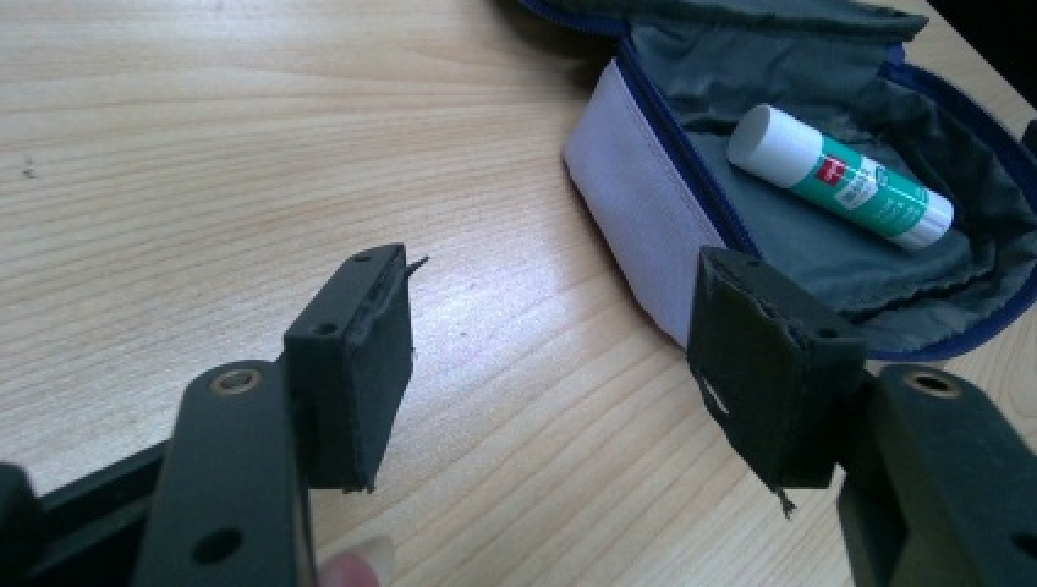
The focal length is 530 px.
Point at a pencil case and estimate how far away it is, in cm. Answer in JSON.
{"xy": [808, 55], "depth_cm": 23.9}
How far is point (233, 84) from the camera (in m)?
0.16
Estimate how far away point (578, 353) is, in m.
0.16
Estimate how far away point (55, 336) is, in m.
0.11
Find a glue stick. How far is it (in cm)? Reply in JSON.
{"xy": [778, 150], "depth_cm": 20.5}
